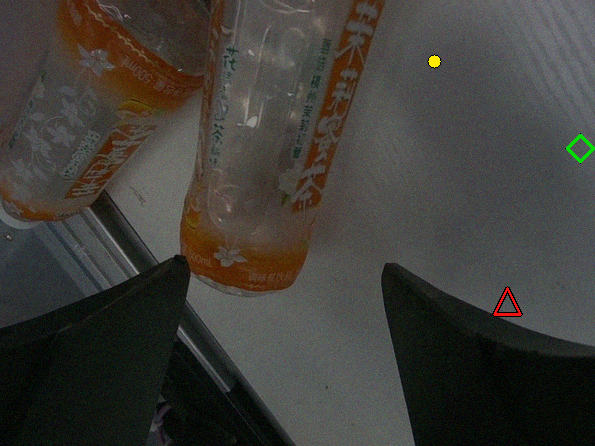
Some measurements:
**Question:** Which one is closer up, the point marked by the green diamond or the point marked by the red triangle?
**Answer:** The point marked by the green diamond.

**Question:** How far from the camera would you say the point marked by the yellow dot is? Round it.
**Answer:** 0.15 m.

